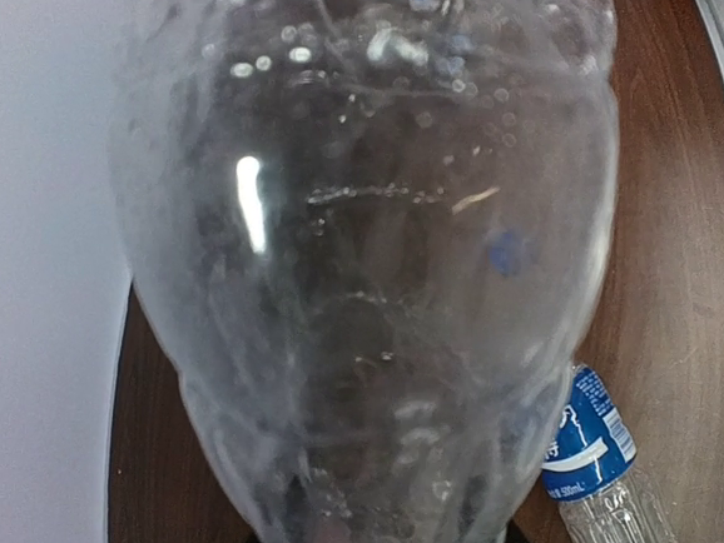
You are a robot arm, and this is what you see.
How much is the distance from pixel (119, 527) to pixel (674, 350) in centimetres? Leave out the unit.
68.8
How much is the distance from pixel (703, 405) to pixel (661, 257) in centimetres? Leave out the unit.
11.5
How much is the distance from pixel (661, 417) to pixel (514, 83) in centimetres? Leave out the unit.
27.4
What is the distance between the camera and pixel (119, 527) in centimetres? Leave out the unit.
46.0
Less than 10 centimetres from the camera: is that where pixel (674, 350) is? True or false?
false
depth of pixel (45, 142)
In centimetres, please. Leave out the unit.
43.1
